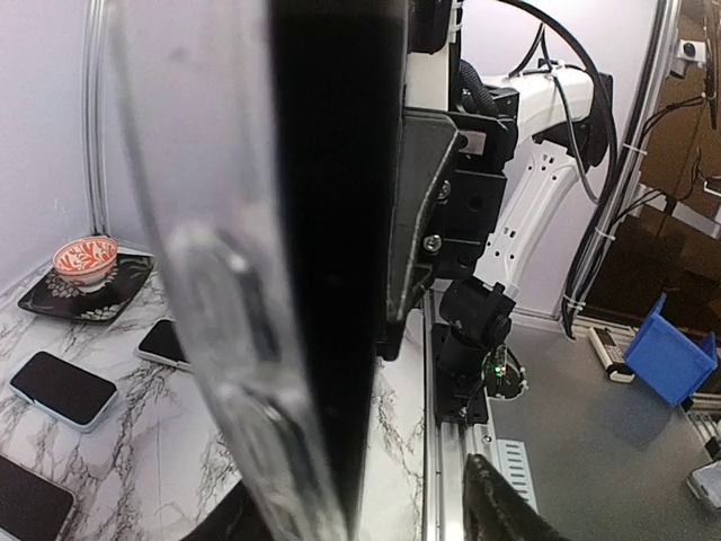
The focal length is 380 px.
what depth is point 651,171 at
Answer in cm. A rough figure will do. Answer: 55
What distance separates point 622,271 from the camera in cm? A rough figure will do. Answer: 225
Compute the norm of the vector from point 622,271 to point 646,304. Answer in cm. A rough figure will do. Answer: 42
